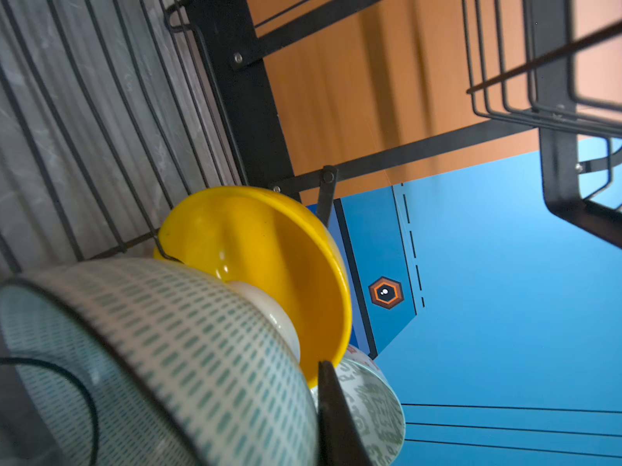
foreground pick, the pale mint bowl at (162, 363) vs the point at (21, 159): the pale mint bowl at (162, 363)
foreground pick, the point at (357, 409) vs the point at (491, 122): the point at (491, 122)
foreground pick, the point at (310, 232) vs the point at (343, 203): the point at (310, 232)
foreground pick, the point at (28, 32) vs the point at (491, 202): the point at (28, 32)
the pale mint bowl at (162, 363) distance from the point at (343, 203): 30.5 cm
